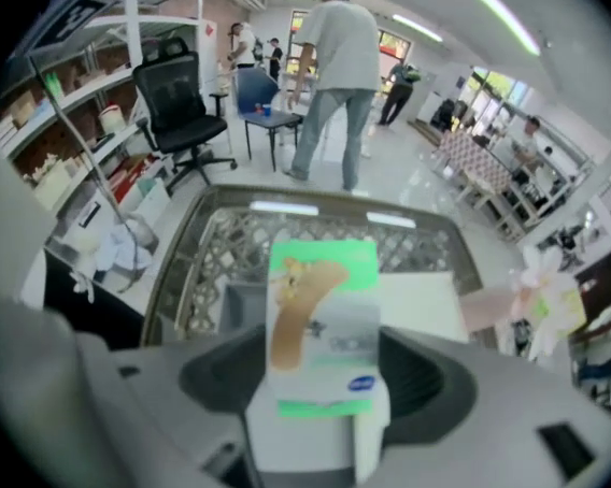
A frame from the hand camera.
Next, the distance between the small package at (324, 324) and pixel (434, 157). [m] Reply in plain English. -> The real-world distance between the small package at (324, 324) and pixel (434, 157) is approximately 4.10 m.
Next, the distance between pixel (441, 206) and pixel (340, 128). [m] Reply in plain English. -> The real-world distance between pixel (441, 206) and pixel (340, 128) is approximately 2.08 m.
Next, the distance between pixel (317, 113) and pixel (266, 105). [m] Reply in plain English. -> The real-world distance between pixel (317, 113) and pixel (266, 105) is approximately 0.60 m.
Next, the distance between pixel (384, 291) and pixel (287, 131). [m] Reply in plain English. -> The real-world distance between pixel (384, 291) and pixel (287, 131) is approximately 2.67 m.
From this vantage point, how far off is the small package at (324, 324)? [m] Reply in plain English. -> The range from the camera to the small package at (324, 324) is 0.09 m.
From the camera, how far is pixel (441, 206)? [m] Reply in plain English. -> The distance from the camera to pixel (441, 206) is 1.60 m.
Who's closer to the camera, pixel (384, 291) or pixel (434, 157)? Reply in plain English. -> Weighing pixel (384, 291) against pixel (434, 157) for camera distance, the nearer is pixel (384, 291).
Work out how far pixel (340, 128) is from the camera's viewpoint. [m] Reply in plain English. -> Seen from the camera, pixel (340, 128) lies at a depth of 2.44 m.
